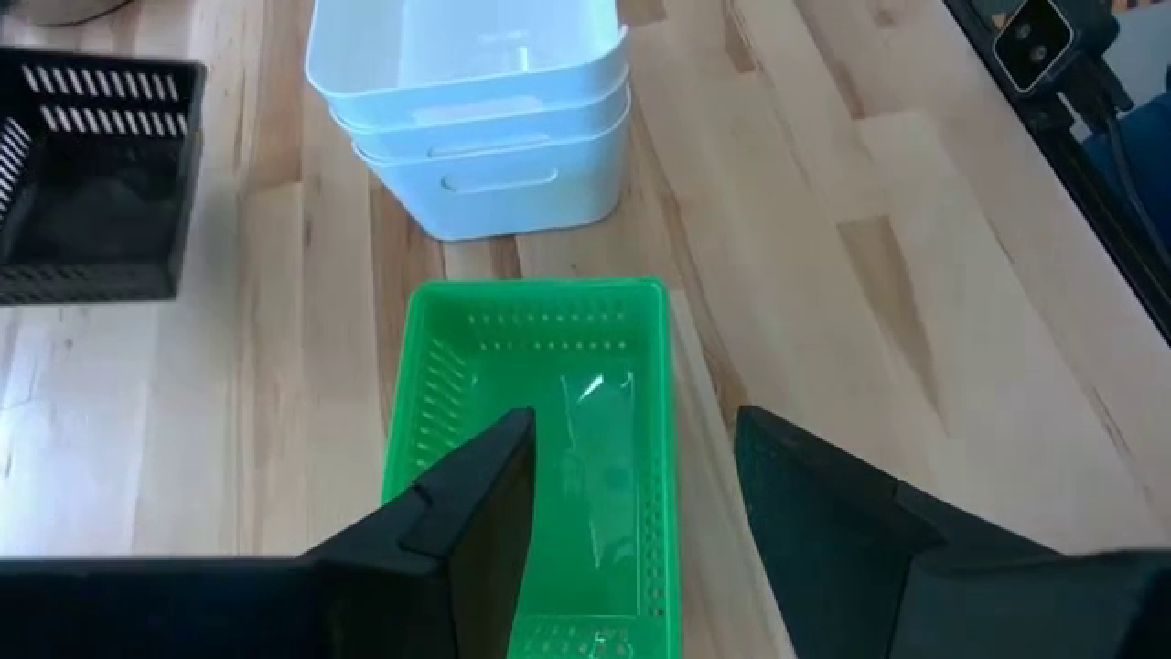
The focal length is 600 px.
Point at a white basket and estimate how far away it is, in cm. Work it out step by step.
Pixel: (518, 191)
Opposite edges: (404, 203), (625, 153)
Size in pixels = √((625 - 404)² + (203 - 153)²) = 227 px
Real size ≈ 11.9 cm
Depth = focal length · real size / size in pixels = 600 · 11.9 / 227 = 31.5 cm
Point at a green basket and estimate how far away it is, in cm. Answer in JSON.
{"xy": [551, 346], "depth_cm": 30.0}
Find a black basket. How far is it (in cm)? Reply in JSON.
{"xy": [99, 112], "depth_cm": 33.1}
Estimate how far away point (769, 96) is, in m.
0.378
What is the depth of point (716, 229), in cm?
34.3
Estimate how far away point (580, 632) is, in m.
0.251
